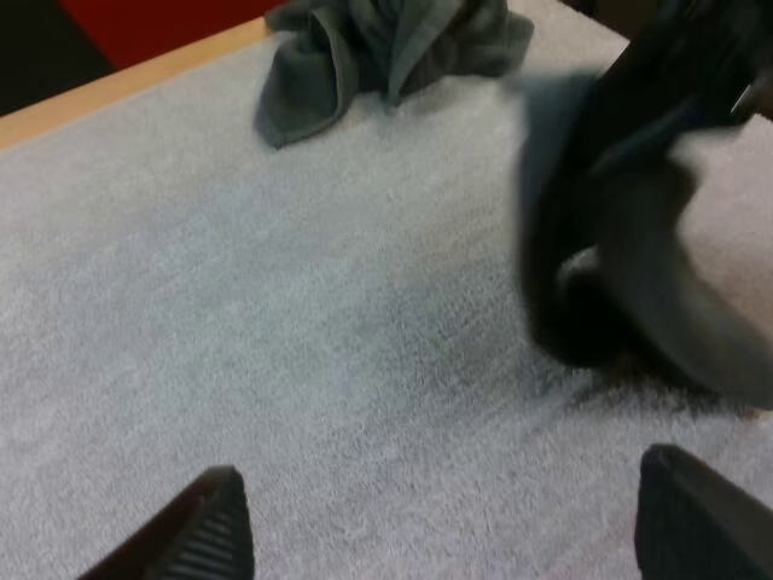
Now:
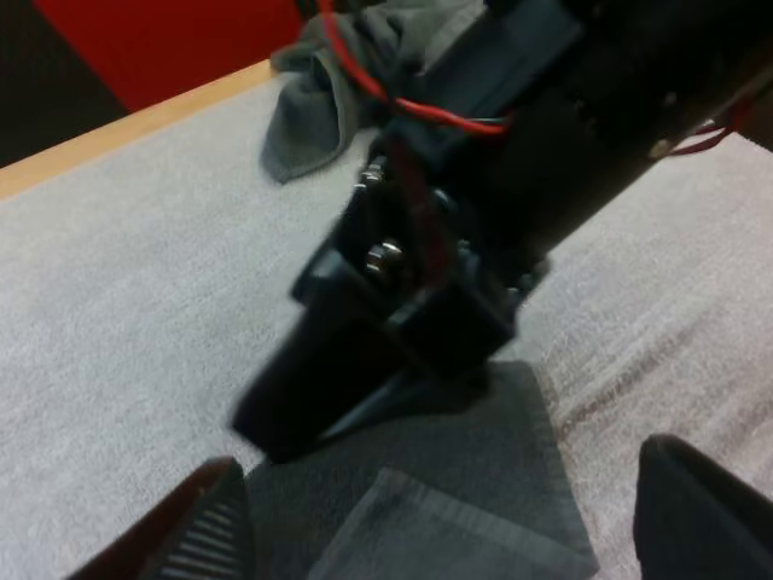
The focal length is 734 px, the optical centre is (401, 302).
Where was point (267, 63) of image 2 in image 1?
[261, 21]
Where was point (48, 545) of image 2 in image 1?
[31, 521]
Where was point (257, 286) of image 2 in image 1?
[250, 255]
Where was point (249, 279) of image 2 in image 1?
[242, 248]
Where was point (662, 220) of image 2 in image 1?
hidden
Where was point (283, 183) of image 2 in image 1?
[277, 148]
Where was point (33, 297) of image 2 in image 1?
[15, 262]
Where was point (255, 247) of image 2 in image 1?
[248, 214]
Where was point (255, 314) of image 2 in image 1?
[248, 284]
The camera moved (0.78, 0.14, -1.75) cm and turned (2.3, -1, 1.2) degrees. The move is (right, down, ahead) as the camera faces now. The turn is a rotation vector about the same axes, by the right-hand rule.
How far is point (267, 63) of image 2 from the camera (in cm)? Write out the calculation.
Same point in image 1: (261, 21)
Lens distortion: small
Corrected for the turn = (261, 21) rotated by (-2.3, 1, -1.2) degrees = (271, 58)
Shift in y = 58 - 63 = -5 px, too small to triangulate
Depth ≈ 71.7 cm
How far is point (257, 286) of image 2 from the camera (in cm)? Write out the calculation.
Same point in image 1: (250, 255)
Lens distortion: small
Corrected for the turn = (250, 255) rotated by (-2.3, 1, -1.2) degrees = (263, 288)
Shift in x = 263 - 257 = 6 px, too small to triangulate
Depth ≈ 53.2 cm
